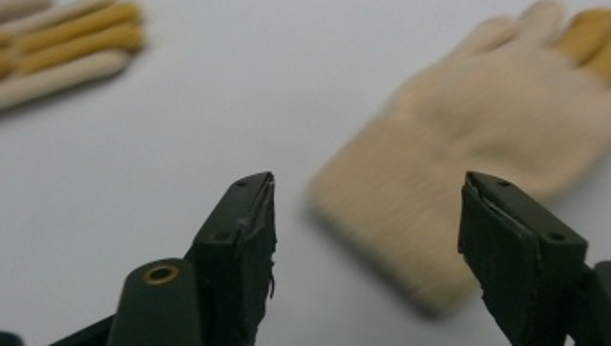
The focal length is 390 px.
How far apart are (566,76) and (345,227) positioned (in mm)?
119

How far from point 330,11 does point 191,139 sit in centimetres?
12.0

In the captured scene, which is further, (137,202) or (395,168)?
(137,202)

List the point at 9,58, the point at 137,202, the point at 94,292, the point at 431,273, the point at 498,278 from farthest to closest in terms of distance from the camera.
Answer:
the point at 9,58, the point at 137,202, the point at 94,292, the point at 431,273, the point at 498,278

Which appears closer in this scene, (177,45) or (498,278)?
(498,278)

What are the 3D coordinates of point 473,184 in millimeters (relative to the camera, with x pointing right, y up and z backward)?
(40, -3, -92)

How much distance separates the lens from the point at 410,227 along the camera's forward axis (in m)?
0.14

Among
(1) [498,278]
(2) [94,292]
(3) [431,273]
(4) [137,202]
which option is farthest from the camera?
(4) [137,202]

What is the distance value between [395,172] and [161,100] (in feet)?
0.43

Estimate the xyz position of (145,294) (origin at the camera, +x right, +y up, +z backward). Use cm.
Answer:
(-2.5, -1.9, -6.3)

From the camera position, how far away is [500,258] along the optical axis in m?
0.08

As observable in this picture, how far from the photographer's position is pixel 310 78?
21.1 centimetres

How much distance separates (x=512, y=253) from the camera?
2.83 inches

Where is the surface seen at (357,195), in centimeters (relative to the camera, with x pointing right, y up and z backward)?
(2.0, -0.9, -14.8)

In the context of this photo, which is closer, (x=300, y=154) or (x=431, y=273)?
(x=431, y=273)

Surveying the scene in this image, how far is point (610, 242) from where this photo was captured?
156 millimetres

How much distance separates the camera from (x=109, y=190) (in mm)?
182

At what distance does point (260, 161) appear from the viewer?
18.3cm

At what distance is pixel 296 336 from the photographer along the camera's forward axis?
140 mm

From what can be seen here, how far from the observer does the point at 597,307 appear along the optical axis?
0.191 ft

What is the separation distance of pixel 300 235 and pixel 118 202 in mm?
83

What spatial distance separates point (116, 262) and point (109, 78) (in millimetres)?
114

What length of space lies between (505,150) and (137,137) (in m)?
0.17
